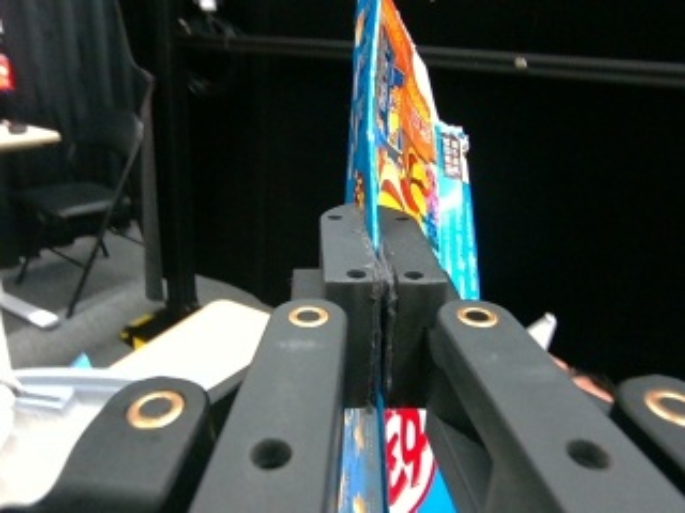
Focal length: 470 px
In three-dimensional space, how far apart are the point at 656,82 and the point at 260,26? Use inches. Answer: 38 inches
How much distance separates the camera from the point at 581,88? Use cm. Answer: 93 centimeters
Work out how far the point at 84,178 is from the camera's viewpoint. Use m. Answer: 2.25 meters
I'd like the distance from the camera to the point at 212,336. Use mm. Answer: 696 millimeters
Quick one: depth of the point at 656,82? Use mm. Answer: 838 millimeters
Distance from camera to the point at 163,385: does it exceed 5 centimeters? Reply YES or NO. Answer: YES
